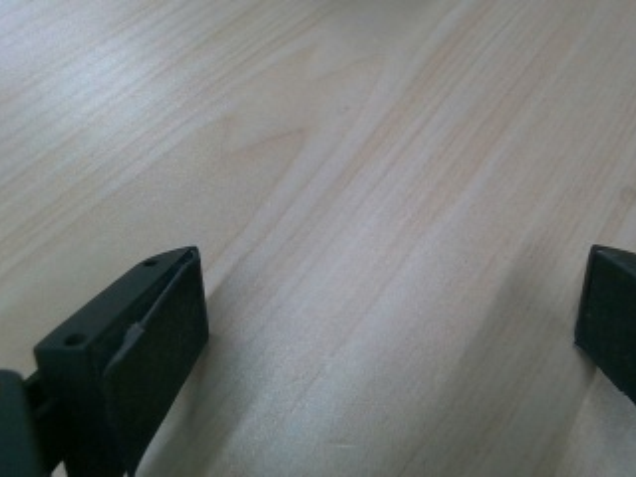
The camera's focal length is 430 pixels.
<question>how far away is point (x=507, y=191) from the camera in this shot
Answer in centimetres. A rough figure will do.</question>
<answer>roughly 12 centimetres</answer>
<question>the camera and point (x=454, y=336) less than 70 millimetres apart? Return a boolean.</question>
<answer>false</answer>
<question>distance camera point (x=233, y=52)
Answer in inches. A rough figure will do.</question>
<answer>roughly 6 inches</answer>
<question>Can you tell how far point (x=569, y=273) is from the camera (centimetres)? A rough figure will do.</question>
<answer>roughly 11 centimetres</answer>
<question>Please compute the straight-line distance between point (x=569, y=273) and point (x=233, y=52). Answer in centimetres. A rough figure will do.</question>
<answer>roughly 13 centimetres</answer>
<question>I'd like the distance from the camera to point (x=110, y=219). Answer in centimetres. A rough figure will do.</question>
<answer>roughly 12 centimetres</answer>
